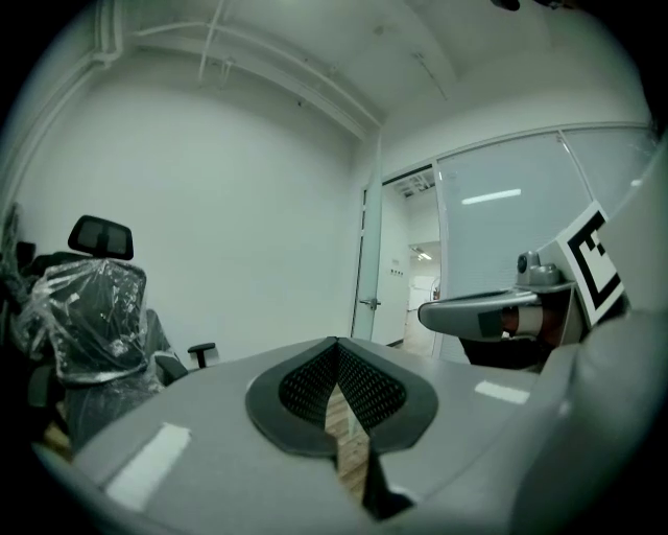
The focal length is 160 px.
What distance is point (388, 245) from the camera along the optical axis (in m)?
2.55

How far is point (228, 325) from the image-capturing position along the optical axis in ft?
3.68

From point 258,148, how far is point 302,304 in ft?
5.50

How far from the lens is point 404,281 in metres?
2.86

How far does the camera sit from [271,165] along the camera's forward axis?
1.40 meters

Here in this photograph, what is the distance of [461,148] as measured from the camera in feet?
3.19

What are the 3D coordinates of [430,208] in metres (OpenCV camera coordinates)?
(1.908, -1.134, 2.755)

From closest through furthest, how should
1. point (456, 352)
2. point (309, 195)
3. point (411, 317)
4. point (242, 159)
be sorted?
point (456, 352)
point (242, 159)
point (309, 195)
point (411, 317)

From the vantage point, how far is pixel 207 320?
1020mm

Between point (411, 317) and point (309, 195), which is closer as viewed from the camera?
point (309, 195)

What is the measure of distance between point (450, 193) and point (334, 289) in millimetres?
1503

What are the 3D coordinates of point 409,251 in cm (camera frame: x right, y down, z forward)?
(154.4, -29.1, 305.3)

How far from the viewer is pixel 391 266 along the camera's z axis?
258.8 centimetres

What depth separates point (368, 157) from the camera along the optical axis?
6.083ft

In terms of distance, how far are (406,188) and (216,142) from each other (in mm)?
3297

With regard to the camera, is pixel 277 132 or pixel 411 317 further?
pixel 411 317

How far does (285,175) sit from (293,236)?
678 mm
